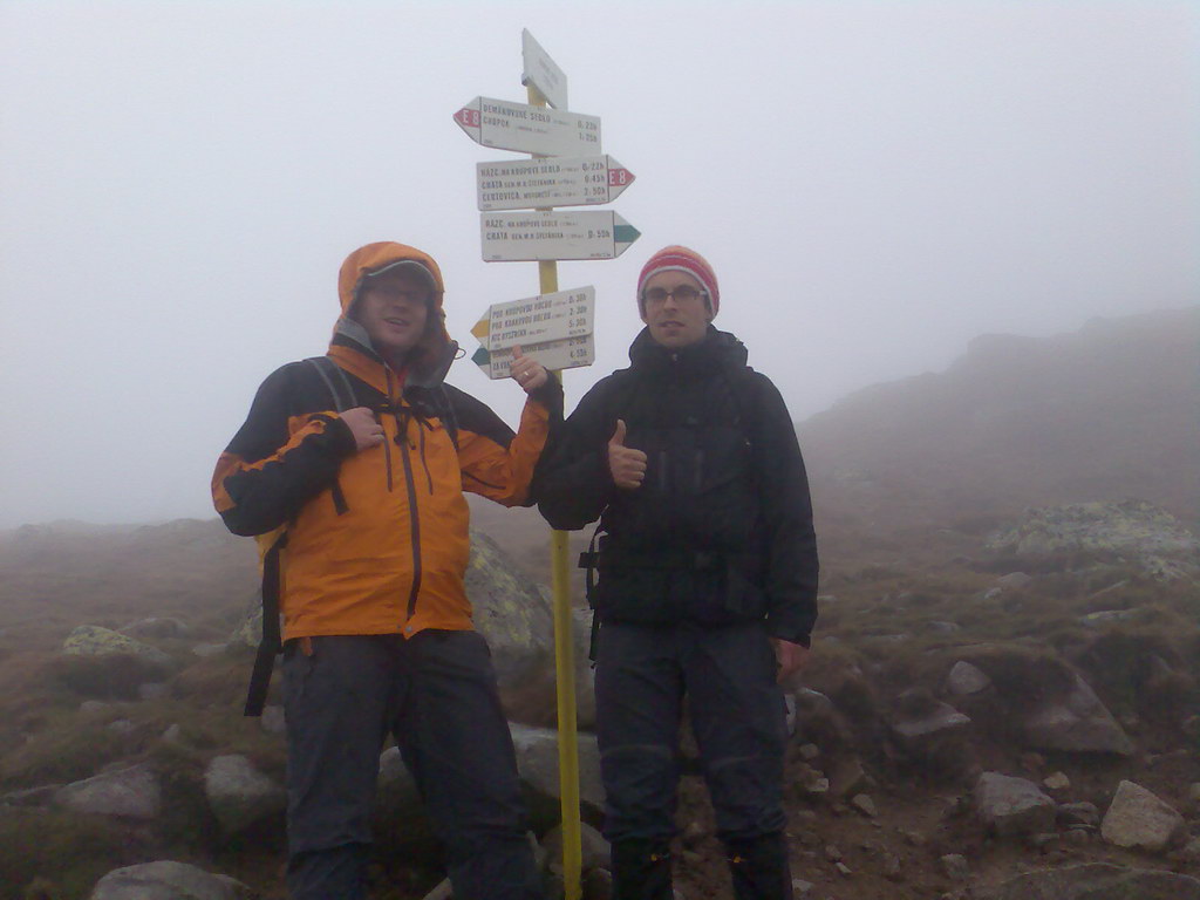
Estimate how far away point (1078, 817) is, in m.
6.086
